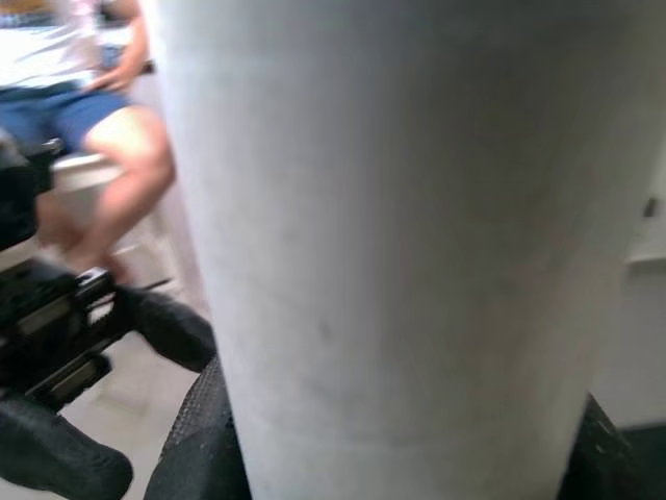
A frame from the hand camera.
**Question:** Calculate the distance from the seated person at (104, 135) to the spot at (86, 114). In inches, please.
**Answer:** 2.8

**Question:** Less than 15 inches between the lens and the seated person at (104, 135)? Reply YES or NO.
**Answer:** NO

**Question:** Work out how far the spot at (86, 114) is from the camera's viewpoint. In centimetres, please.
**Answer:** 89.7

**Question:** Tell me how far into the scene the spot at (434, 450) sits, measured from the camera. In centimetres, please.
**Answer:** 6.2

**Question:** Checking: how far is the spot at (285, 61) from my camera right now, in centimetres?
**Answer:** 4.4

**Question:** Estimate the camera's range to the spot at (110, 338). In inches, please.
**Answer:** 8.4

